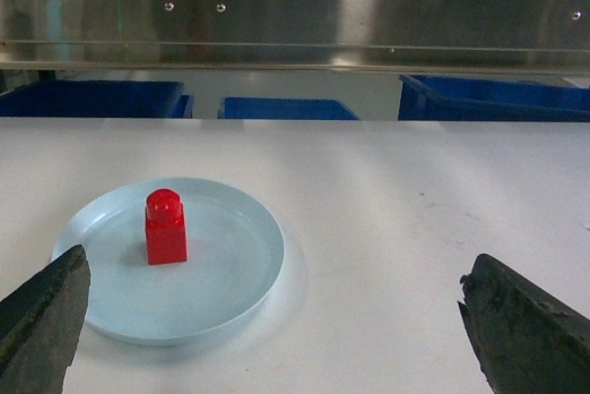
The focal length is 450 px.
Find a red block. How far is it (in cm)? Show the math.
Position in the image: (165, 230)
Edges: (162, 189), (168, 262)
Span in the image = sqrt((168 - 162)^2 + (262 - 189)^2) = 73 px
True span ≈ 6.0 cm
Depth = focal length * true span / span in the image = 450 * 6.0 / 73 = 37.0 cm
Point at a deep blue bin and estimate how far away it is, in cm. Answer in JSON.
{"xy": [428, 97], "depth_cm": 88.1}
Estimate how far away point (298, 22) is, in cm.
51.4
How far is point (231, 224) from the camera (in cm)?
40.4
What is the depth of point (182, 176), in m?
0.482
